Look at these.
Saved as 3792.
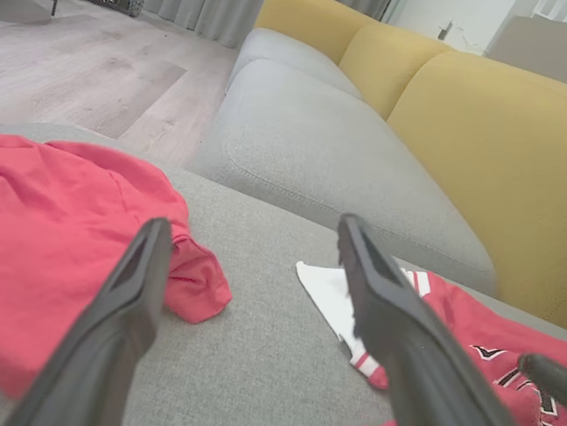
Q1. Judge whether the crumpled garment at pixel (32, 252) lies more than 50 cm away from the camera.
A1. No

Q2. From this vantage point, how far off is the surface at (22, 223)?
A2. 24.0 cm.

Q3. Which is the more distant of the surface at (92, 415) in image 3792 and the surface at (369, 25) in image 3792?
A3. the surface at (369, 25) in image 3792

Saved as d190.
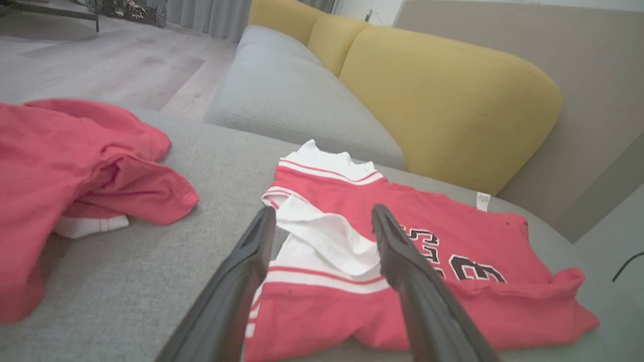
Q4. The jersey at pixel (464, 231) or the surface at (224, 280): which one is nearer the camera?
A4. The closer one is the surface at (224, 280).

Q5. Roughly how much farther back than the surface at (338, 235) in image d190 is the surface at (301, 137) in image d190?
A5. Something like 37.1 cm.

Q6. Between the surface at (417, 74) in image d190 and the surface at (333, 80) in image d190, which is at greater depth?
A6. The surface at (333, 80) in image d190, it's more distant.

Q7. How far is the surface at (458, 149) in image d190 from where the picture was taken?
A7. Somewhere near 66.6 cm.

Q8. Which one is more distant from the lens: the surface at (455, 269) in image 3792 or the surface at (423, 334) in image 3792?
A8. The surface at (455, 269) in image 3792 sits farther back.

